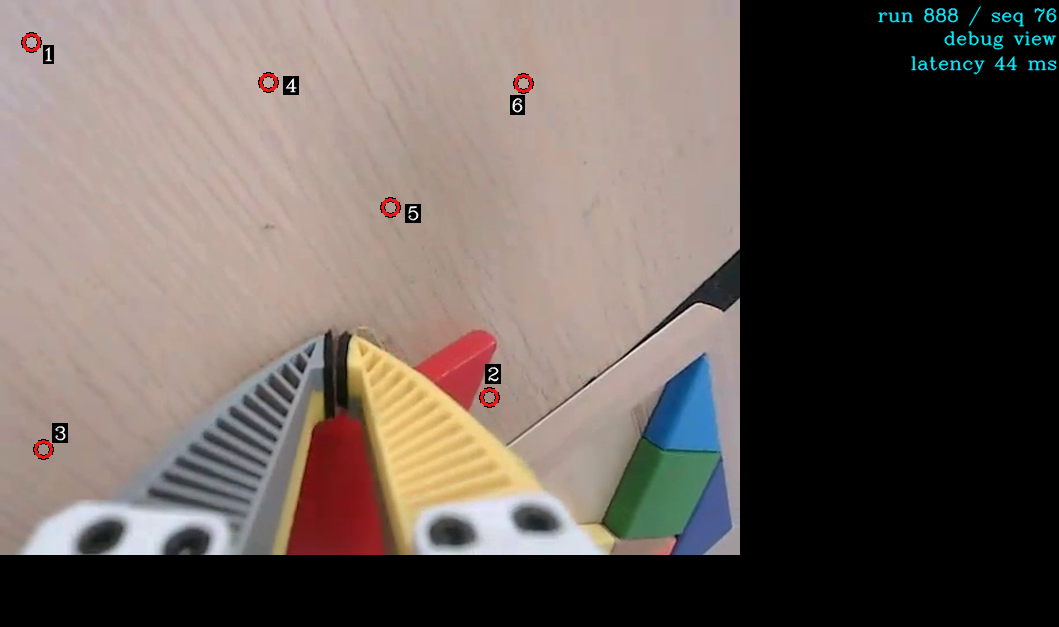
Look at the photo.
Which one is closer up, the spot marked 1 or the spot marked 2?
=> spot marked 1
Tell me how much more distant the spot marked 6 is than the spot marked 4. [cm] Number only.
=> 2.5
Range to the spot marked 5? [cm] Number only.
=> 12.4
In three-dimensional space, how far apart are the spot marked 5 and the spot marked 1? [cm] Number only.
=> 7.6
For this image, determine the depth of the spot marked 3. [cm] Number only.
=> 10.8
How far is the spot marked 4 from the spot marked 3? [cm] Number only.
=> 8.8
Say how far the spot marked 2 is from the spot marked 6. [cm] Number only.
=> 8.7
